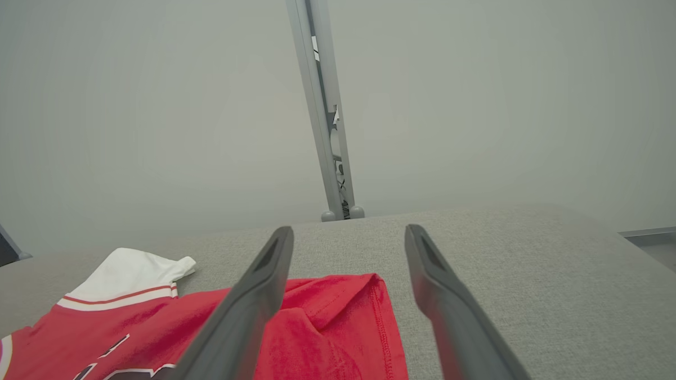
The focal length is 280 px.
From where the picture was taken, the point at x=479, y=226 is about 14 inches away.
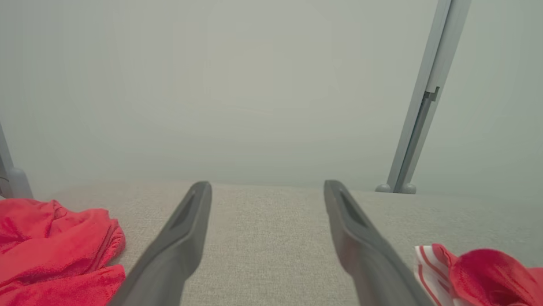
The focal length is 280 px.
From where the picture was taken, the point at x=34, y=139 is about 27 inches away.
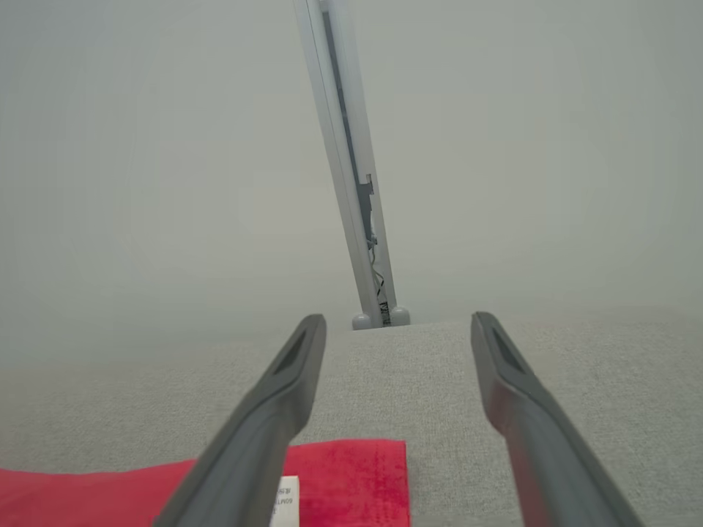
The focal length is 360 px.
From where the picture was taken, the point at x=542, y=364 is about 12 inches away.
